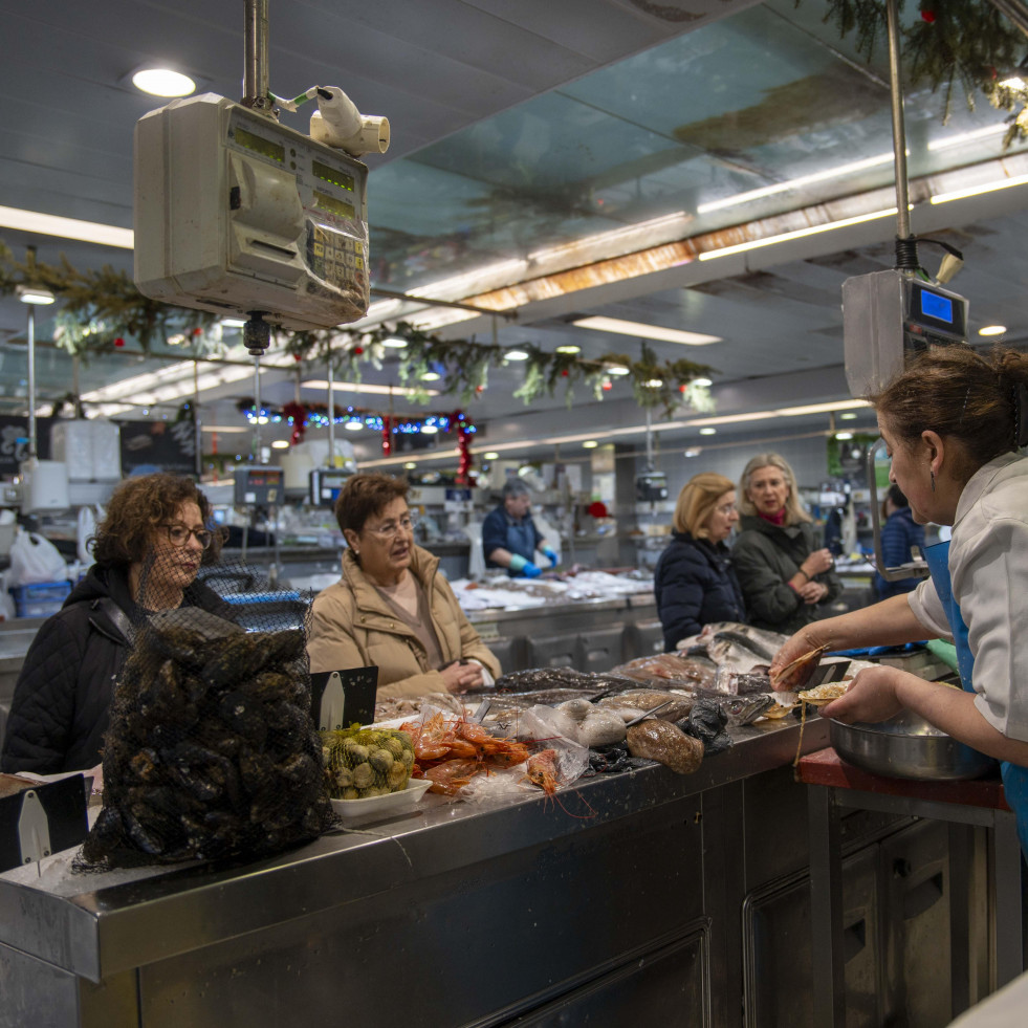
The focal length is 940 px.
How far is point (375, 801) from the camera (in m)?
1.661
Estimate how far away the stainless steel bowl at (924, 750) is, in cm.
209.8
